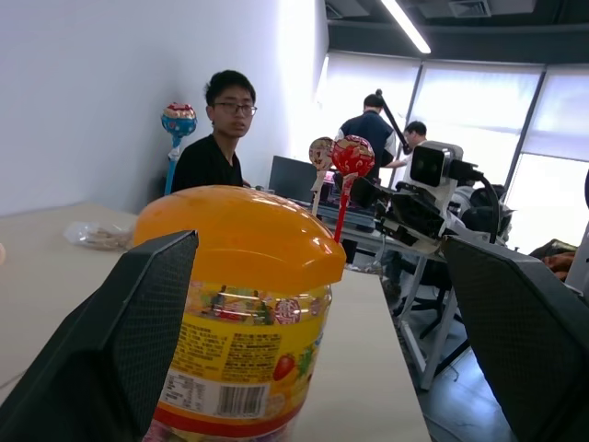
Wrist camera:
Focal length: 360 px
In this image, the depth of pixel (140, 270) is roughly 69mm.
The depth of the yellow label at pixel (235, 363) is 177mm.
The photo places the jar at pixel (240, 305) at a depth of 177mm.
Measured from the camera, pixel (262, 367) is 183mm away.
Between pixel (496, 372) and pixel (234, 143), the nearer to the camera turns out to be pixel (496, 372).
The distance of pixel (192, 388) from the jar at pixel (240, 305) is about 48mm.
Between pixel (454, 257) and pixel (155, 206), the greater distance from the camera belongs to pixel (155, 206).
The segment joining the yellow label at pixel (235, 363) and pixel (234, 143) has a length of 1078mm.
